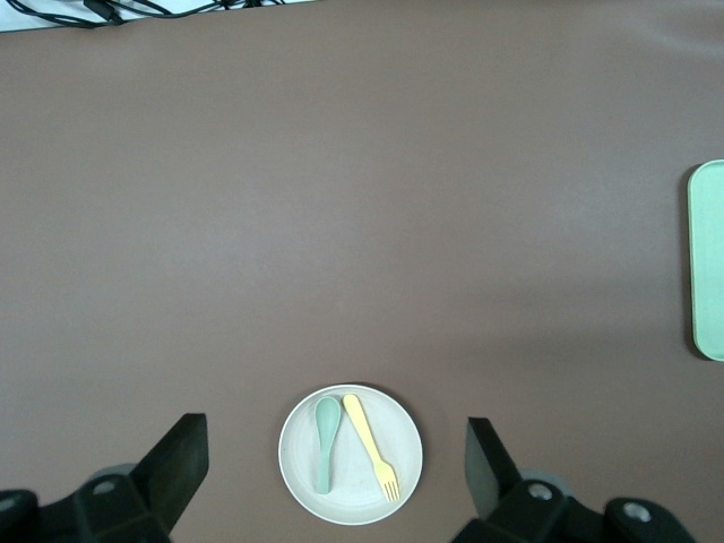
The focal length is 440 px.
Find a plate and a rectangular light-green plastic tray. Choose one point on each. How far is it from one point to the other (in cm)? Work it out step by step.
Plate: at (355, 502), depth ≈ 62.4 cm
Rectangular light-green plastic tray: at (707, 180), depth ≈ 57.4 cm
Difference in the image plane ≈ 64.8 cm
Depth difference = 62.4 - 57.4 = 5.0 cm
Straight-line distance = √(difference in the image plane² + depth difference²) = √(64.8² + 5.0²) = 65.0 cm
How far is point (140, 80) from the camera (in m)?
0.626
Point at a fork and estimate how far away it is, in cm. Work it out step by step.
Location: (382, 470)
Edges: (348, 393), (396, 500)
Apparent span = √((396 - 348)² + (500 - 393)²) = 117 px
Physical span ≈ 16.5 cm
Distance = focal length × physical span / apparent span = 440 × 16.5 / 117 = 62.1 cm
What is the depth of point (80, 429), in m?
0.648
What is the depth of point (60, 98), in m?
0.635
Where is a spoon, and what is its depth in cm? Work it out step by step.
Location: (328, 413)
Edges: (328, 396), (328, 492)
Apparent span = 492 - 396 = 96 px
Physical span ≈ 14.0 cm
Distance = focal length × physical span / apparent span = 440 × 14.0 / 96 = 64.2 cm
